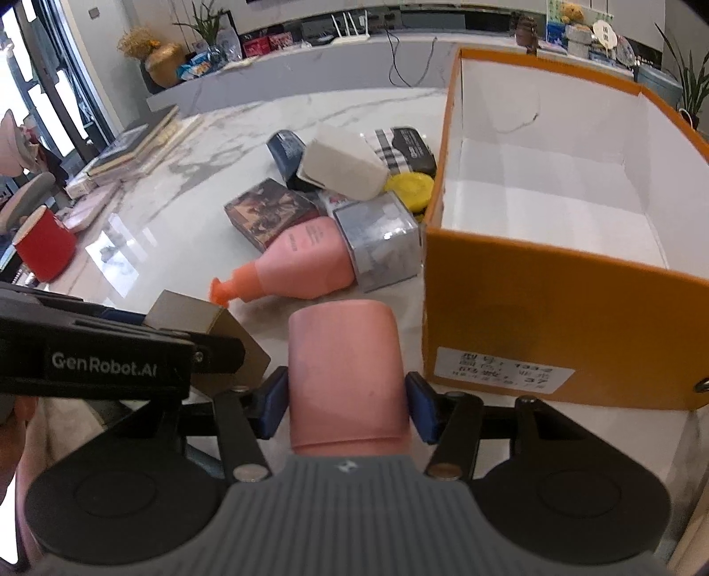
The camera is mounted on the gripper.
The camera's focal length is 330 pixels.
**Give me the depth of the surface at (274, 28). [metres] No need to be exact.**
1.54

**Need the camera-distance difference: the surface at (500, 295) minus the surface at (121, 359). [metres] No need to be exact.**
0.03

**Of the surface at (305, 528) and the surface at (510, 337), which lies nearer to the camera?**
surface at (305, 528)

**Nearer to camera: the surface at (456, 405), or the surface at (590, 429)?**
surface at (456, 405)

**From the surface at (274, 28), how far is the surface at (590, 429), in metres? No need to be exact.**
2.34

